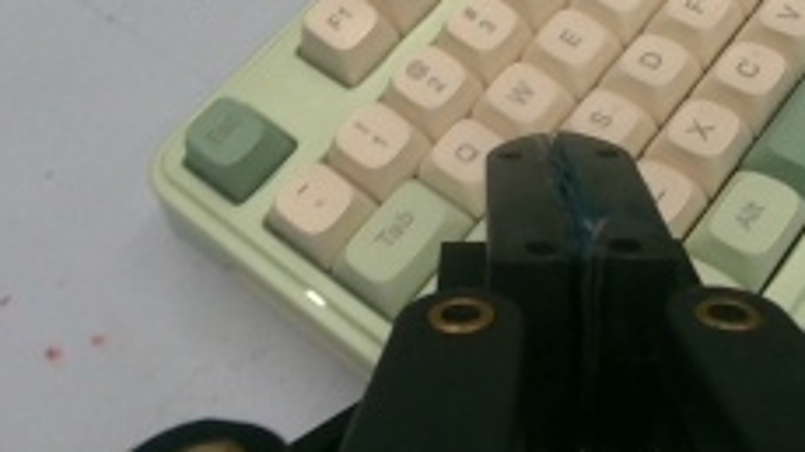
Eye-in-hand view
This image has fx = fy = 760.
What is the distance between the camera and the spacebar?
approx. 15.7 centimeters
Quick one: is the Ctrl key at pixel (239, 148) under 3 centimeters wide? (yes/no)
yes
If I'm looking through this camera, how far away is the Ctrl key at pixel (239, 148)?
approx. 16.5 centimeters
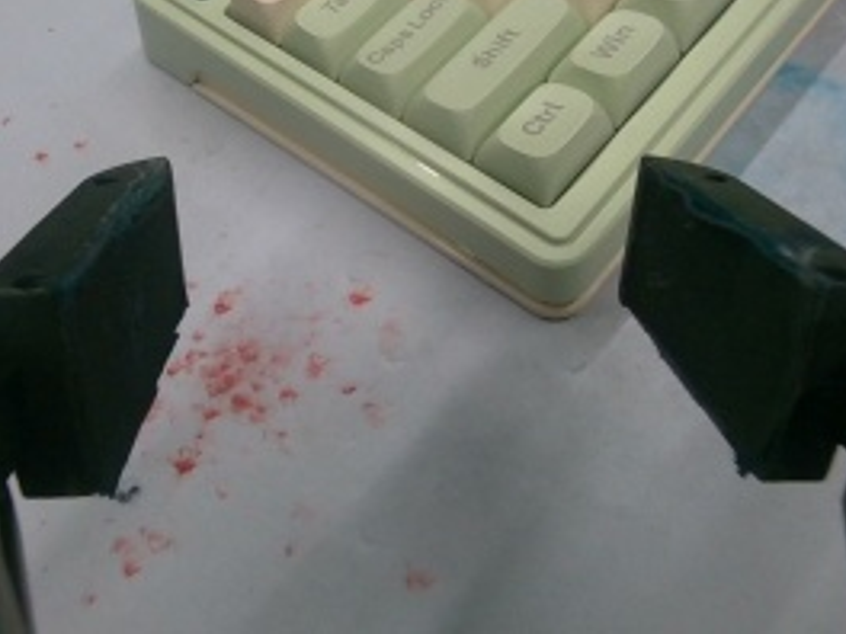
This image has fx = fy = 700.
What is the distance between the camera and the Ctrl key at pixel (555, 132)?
approx. 13.0 centimeters
